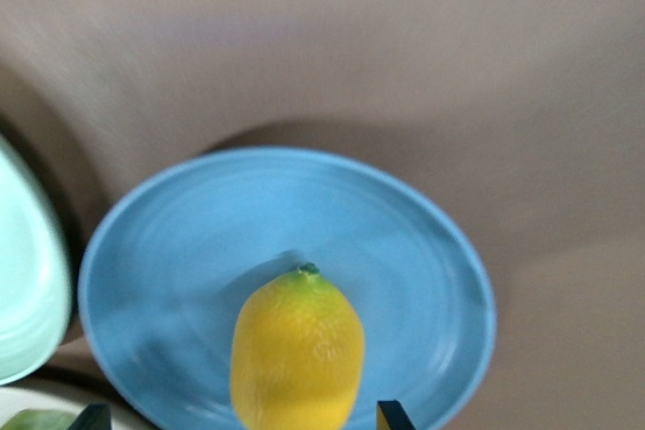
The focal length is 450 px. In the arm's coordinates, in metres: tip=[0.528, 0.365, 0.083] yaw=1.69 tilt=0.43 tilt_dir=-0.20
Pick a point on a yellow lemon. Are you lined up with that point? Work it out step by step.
Yellow lemon: at (296, 353)
Going straight down, the gripper lands at: (260, 346)
Offset right in the picture ~ 0.016 m
Offset up in the picture ~ 0.000 m
Picture right, in the arm's axes = (cos(yaw), sin(yaw)) = (cos(1.69), sin(1.69)) = (-0.119, 0.993)
Picture up, in the arm's axes = (-sin(yaw), cos(yaw)) = (-0.993, -0.119)
Move = offset right * picture right + offset up * picture up = 0.016 * (-0.119, 0.993) + 0.000 * (-0.993, -0.119) = (-0.002, 0.016) m
Target = tip + move = (0.528, 0.365) + (-0.002, 0.016) = (0.526, 0.381) m
Length of the move = sqrt((-0.002)**2 + 0.016**2) = 0.016 m
Lined up (within 0.02 m)? 0.016 < 0.02, so yes
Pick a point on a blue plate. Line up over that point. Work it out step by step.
Blue plate: at (192, 255)
Going straight down, the gripper lands at: (260, 346)
Offset right in the picture ~ -0.044 m
Offset up in the picture ~ 0.010 m
Picture right, in the arm's axes = (cos(yaw), sin(yaw)) = (cos(1.69), sin(1.69)) = (-0.119, 0.993)
Picture up, in the arm's axes = (-sin(yaw), cos(yaw)) = (-0.993, -0.119)
Move = offset right * picture right + offset up * picture up = -0.044 * (-0.119, 0.993) + 0.010 * (-0.993, -0.119) = (-0.005, -0.045) m
Target = tip + move = (0.528, 0.365) + (-0.005, -0.045) = (0.523, 0.320) m
Length of the move = sqrt((-0.005)**2 + (-0.045)**2) = 0.045 m
Lined up to begin with (within 0.02 m)? 0.045 >= 0.02, so no
